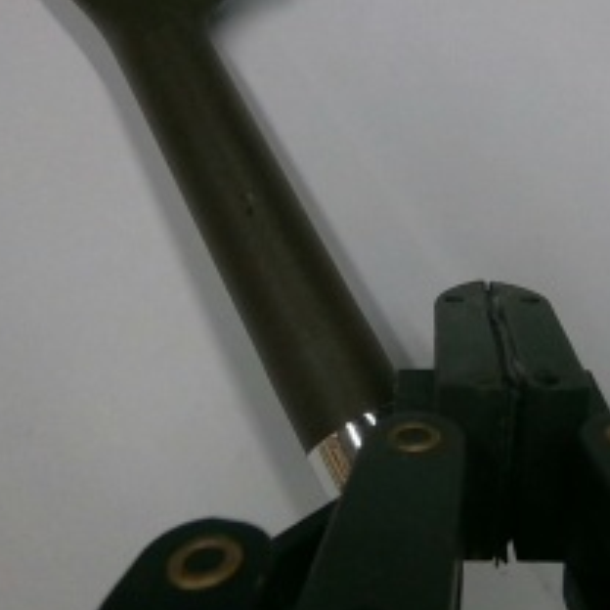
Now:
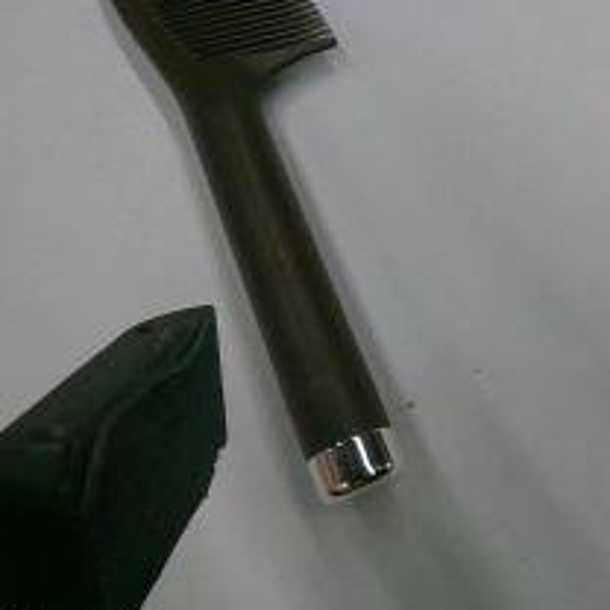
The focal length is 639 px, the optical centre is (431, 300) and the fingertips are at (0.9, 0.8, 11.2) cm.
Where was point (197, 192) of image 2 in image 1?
[134, 134]
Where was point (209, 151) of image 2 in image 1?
[141, 82]
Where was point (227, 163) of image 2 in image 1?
[163, 95]
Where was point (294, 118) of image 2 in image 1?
[250, 51]
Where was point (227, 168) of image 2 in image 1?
[163, 101]
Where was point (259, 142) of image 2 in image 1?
[208, 70]
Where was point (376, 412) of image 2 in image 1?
[388, 385]
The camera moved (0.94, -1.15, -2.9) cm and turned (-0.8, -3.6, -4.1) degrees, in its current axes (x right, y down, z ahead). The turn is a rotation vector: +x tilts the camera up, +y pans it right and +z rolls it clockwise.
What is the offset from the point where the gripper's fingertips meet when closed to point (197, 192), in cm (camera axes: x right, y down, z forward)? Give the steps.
Same point in image 1: (134, 134)
Lens distortion: small
With the camera's turn undone = (134, 134) rotated by (0.8, 3.6, 4.1) degrees = (193, 110)
Parallax in y = 110 - 192 = -82 px
Pixels from centre = 110 - 300 = -190 px
Depth = (focal length * move down - pixels from centre * move ahead) / parallax = (639 * (-1.15) - (-190) * (-2.9)) / (-82) = (-734.85 - 551) / (-82) = -1285.85 / (-82) = 15.7 cm
Right of the camera = (x - centre x) * depth / focal length = (197 - 431) * 15.7 / 639 = -5.7 cm
Down from the camera = (y - centre y) * depth / focal length = (192 - 300) * 15.7 / 639 = -2.7 cm
From the fingertips = (right, down, depth) - fingertips = (-5.7, -2.7, 15.7) - (0.9, 0.8, 11.2) = (-6.6, -3.5, 4.5) cm
Between the fingers? no
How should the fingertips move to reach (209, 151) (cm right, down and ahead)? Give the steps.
Same point in image 1: (141, 82)
Lens distortion: small
With the camera's turn undone = (141, 82) rotated by (0.8, 3.6, 4.1) degrees = (203, 59)
Parallax in y = 59 - 151 = -92 px
Pixels from centre = 59 - 300 = -241 px
Depth = (focal length * move down - pixels from centre * move ahead) / parallax = (639 * (-1.15) - (-241) * (-2.9)) / (-92) = (-734.85 - 698.9) / (-92) = -1433.75 / (-92) = 15.6 cm
Right of the camera = (x - centre x) * depth / focal length = (209 - 431) * 15.6 / 639 = -5.4 cm
Down from the camera = (y - centre y) * depth / focal length = (151 - 300) * 15.6 / 639 = -3.6 cm
From the fingertips = (right, down, depth) - fingertips = (-5.4, -3.6, 15.6) - (0.9, 0.8, 11.2) = (-6.3, -4.4, 4.4) cm
Between the fingers? no
